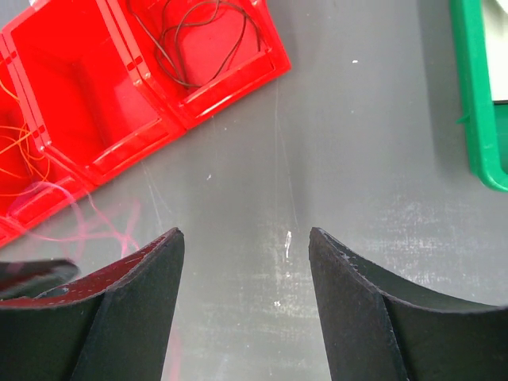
The side of the gripper that the green tray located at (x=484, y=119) is on is the right.
Counting only the direction the gripper points, the green tray is ahead of the jaw tips by 10.0 cm.
